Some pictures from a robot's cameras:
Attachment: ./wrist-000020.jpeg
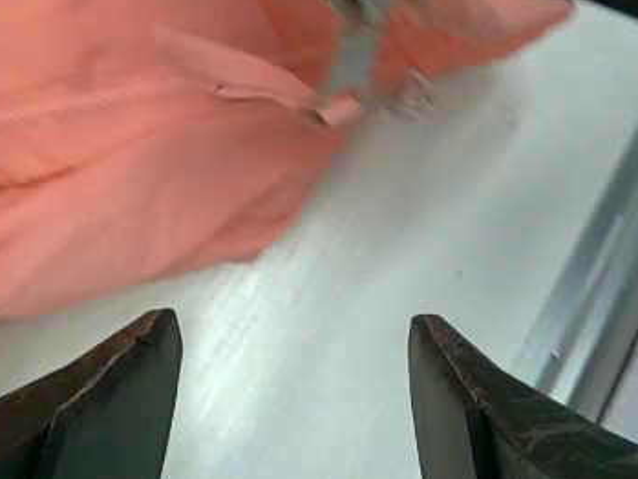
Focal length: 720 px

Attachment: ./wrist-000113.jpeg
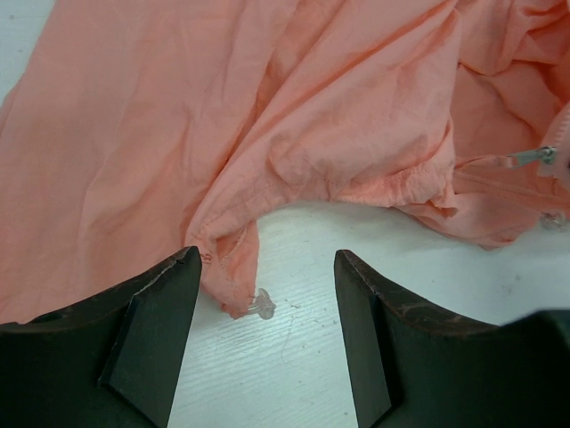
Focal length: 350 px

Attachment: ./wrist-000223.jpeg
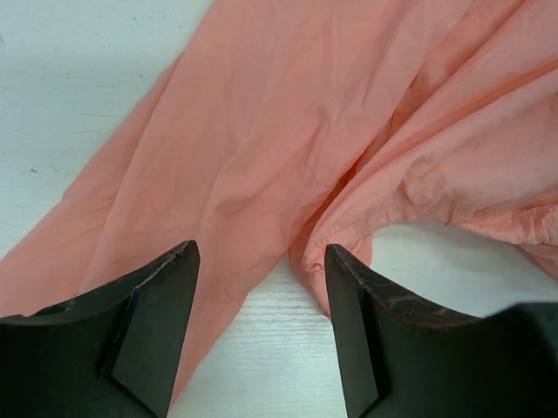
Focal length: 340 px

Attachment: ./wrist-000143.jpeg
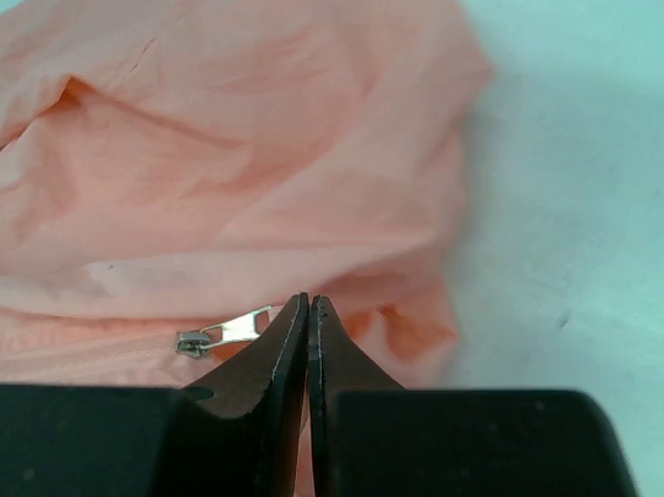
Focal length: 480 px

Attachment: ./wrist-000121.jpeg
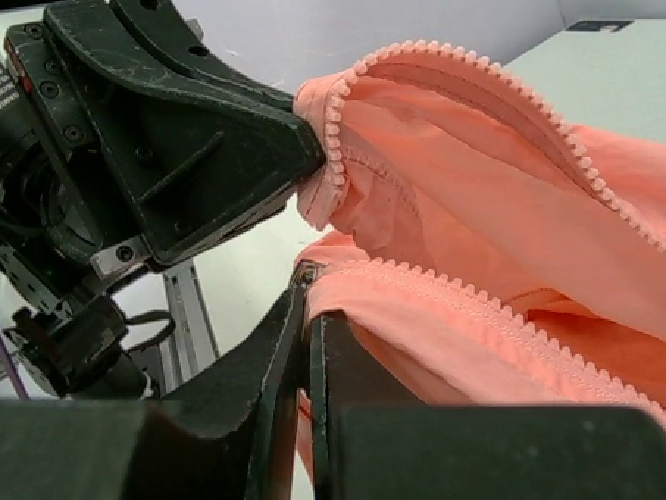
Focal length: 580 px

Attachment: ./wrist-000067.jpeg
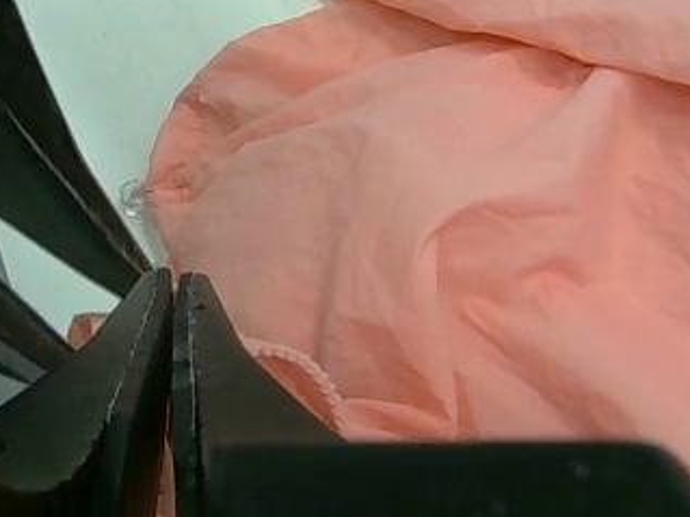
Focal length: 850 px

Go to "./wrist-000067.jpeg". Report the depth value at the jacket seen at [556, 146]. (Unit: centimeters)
26.6
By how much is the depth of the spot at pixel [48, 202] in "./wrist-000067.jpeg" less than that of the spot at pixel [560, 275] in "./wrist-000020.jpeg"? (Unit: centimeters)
10.9
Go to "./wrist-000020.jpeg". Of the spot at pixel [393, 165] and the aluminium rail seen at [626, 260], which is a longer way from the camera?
aluminium rail seen at [626, 260]
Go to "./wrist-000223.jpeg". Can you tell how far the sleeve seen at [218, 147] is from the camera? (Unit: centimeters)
20.6
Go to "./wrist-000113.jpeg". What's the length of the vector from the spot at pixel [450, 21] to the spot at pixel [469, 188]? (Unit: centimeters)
12.9
